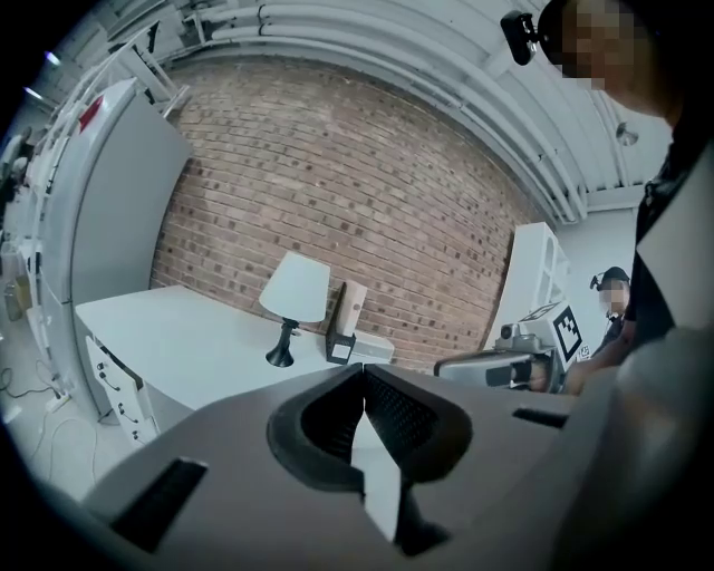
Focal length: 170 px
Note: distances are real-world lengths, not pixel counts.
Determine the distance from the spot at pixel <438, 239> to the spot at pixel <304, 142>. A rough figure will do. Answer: approx. 95 cm
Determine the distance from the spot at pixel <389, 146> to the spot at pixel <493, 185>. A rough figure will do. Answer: approx. 90 cm
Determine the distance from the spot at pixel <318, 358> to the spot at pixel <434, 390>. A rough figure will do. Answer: approx. 65 cm
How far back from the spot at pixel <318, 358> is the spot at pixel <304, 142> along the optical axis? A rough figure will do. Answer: approx. 11 cm
